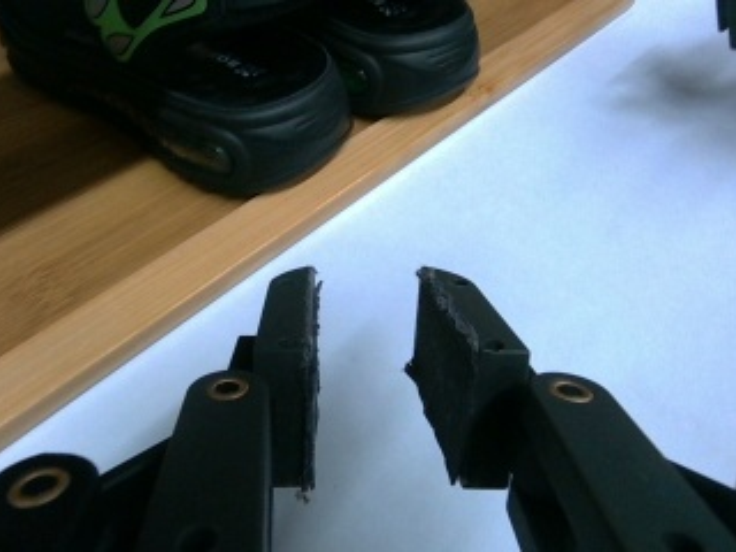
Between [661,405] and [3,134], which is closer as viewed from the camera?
[661,405]

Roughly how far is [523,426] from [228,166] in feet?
0.426

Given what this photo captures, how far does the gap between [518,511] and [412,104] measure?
0.551ft

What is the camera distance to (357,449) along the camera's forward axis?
0.139m

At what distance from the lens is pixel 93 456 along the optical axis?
0.127 meters

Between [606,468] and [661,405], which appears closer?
[606,468]

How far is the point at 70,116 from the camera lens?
198 mm

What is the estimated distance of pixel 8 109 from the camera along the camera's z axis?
0.645 feet

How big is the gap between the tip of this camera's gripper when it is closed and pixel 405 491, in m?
0.055

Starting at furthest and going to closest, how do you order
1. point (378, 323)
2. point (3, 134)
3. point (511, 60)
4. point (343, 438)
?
point (511, 60) > point (3, 134) > point (378, 323) > point (343, 438)

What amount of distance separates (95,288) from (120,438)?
0.049 m

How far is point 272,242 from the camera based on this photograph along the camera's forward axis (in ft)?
0.548

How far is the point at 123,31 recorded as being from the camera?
0.524 feet

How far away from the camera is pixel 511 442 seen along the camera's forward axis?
7.8 cm

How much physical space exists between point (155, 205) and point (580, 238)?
15.9cm

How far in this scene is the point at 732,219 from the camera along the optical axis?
0.694ft

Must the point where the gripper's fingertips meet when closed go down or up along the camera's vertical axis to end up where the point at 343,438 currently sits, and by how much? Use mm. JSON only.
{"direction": "down", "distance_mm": 38}

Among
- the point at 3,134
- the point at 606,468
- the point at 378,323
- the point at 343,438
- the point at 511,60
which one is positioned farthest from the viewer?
the point at 511,60

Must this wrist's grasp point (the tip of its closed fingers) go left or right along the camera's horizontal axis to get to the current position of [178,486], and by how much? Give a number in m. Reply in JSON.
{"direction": "left", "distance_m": 0.020}

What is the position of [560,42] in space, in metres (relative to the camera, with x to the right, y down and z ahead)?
(0.098, -0.120, 0.266)

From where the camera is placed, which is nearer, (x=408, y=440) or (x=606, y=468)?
(x=606, y=468)

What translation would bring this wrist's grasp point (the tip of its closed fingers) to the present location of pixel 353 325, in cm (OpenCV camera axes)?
(-0.5, 0.8, 4.8)

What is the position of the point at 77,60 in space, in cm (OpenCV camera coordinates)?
(-11.1, -8.2, 18.0)

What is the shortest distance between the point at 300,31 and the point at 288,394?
167mm

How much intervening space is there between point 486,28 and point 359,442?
0.234 meters

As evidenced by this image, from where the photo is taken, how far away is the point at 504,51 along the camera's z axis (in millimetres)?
254

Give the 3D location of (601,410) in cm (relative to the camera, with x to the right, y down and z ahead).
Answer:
(3.0, 1.8, 6.8)
